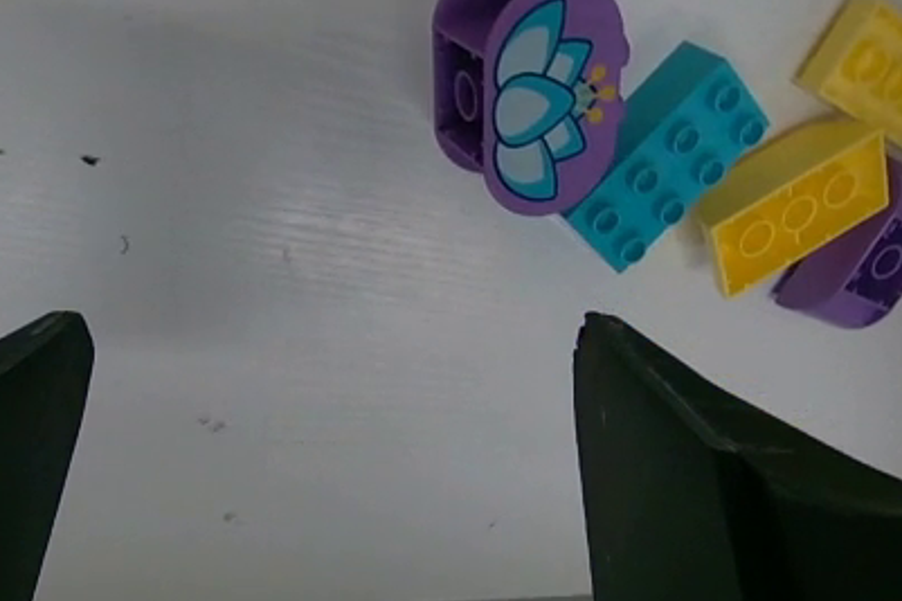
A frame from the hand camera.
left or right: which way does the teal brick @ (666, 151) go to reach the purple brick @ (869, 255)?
right
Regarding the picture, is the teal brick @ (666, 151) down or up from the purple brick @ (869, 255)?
up
